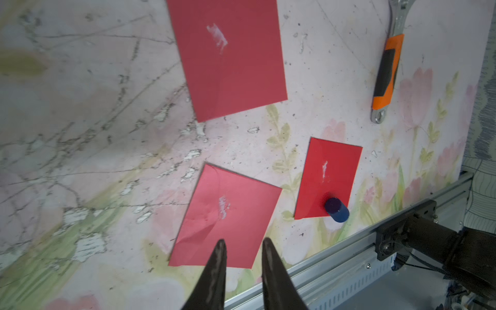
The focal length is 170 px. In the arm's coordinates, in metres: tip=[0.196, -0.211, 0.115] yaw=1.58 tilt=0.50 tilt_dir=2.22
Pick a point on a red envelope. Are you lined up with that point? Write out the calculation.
Red envelope: at (333, 158)
Spot straight below the gripper: (206, 185)
Offset right in the image ≈ 0.186 m
Offset up in the image ≈ 0.009 m
Image right, in the arm's axes = (cos(yaw), sin(yaw)) = (cos(1.58), sin(1.58)) = (-0.009, 1.000)
Image up, in the arm's axes = (-sin(yaw), cos(yaw)) = (-1.000, -0.009)
Move = offset right · image right + offset up · image up = 0.186 · (-0.009, 1.000) + 0.009 · (-1.000, -0.009) = (-0.011, 0.186) m
Goal = tip + move = (0.196, -0.211) + (-0.011, 0.186) = (0.185, -0.025) m
Length of the move = √((-0.011)² + 0.186²) = 0.186 m
Lined up (within 0.02 m)? 0.186 ≥ 0.02, so no
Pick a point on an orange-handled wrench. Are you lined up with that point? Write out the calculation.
Orange-handled wrench: at (395, 32)
Spot straight below the gripper: (206, 185)
Offset right in the image ≈ 0.272 m
Offset up in the image ≈ 0.175 m
Image right, in the arm's axes = (cos(yaw), sin(yaw)) = (cos(1.58), sin(1.58)) = (-0.009, 1.000)
Image up, in the arm's axes = (-sin(yaw), cos(yaw)) = (-1.000, -0.009)
Move = offset right · image right + offset up · image up = 0.272 · (-0.009, 1.000) + 0.175 · (-1.000, -0.009) = (-0.177, 0.270) m
Goal = tip + move = (0.196, -0.211) + (-0.177, 0.270) = (0.019, 0.059) m
Length of the move = √((-0.177)² + 0.270²) = 0.323 m
Lined up (within 0.02 m)? 0.323 ≥ 0.02, so no
